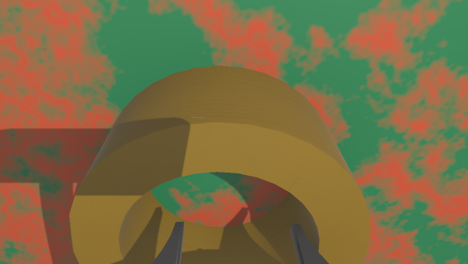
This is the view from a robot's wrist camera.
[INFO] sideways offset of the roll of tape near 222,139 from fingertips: Left: 0.7 cm
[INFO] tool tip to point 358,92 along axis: 3.7 cm
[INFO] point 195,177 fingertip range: 4.4 cm
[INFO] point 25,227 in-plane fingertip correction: Left: 11.8 cm, then down: 4.4 cm
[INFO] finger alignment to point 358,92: Right: 5.3 cm, then up: 4.2 cm
